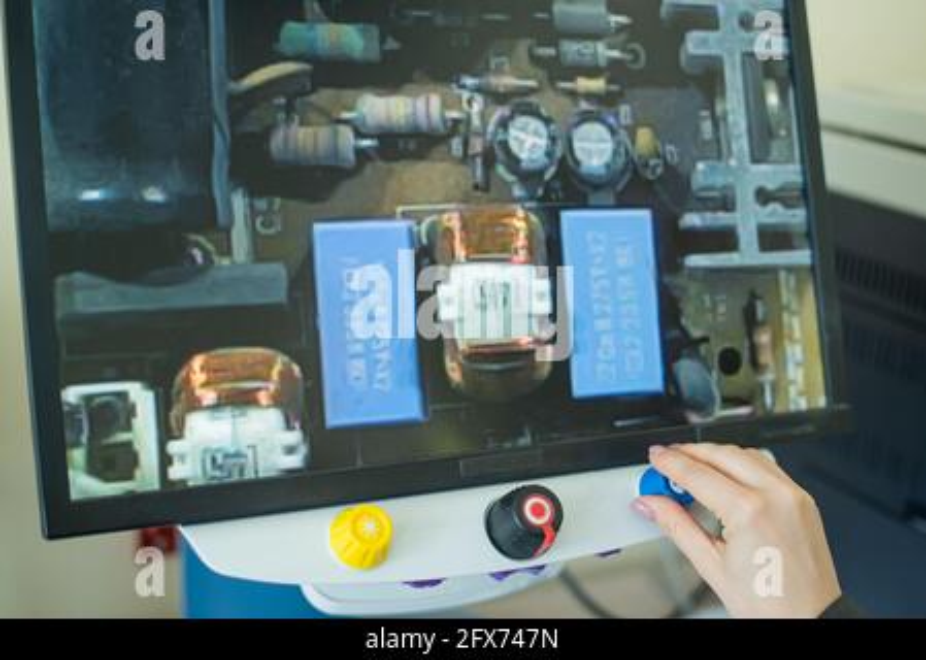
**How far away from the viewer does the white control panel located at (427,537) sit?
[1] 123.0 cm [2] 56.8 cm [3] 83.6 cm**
[3]

